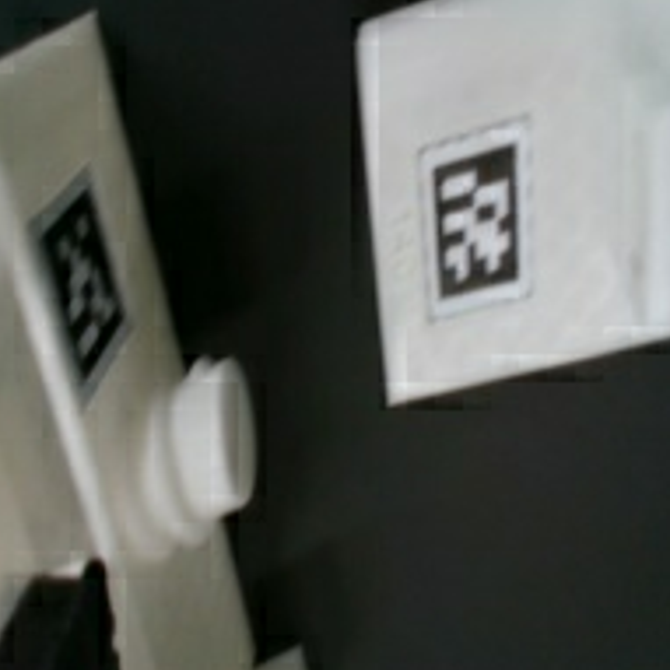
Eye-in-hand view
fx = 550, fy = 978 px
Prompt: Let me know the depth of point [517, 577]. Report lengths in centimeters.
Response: 17.2

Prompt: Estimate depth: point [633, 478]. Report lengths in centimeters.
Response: 16.0

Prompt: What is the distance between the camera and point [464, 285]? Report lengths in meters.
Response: 0.137

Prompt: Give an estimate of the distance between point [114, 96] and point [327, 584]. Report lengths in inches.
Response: 4.1

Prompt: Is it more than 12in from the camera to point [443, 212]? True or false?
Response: False

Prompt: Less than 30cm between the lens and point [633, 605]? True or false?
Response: True

